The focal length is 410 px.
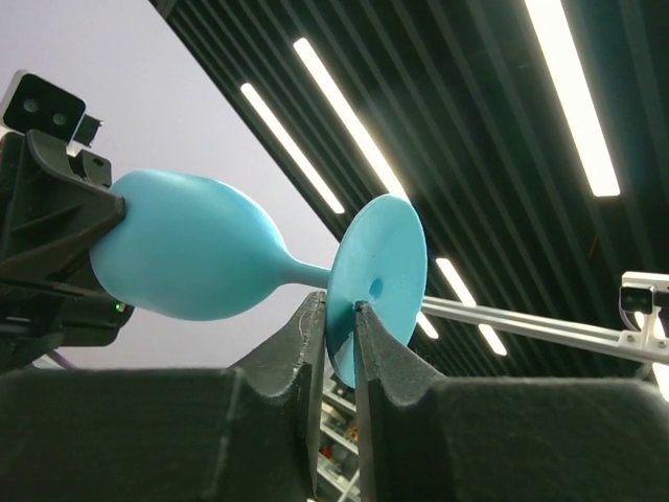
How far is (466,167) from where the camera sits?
85.35 inches

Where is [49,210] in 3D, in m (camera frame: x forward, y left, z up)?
(0.240, 0.174, 0.026)

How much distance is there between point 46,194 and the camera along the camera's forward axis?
243mm

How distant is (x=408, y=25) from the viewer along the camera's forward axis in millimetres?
1754

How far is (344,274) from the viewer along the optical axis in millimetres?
142

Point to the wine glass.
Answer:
(199, 251)

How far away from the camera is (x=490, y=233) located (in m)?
2.368

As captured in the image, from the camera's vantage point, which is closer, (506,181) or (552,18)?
(552,18)

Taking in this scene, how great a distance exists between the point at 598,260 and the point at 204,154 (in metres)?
2.159

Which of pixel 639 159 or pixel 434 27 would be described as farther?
pixel 434 27

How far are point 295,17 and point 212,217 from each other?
7.418ft

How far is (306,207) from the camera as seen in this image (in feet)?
3.180

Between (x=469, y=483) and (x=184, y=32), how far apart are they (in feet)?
10.997

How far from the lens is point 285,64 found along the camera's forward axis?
2423 mm

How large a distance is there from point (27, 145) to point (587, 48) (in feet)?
5.707

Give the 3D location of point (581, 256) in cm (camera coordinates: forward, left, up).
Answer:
(212.7, -126.6, -1.1)

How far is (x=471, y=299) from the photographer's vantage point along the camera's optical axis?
3.056m

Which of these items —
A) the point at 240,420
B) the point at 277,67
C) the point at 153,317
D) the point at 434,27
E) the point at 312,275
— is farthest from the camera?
the point at 277,67
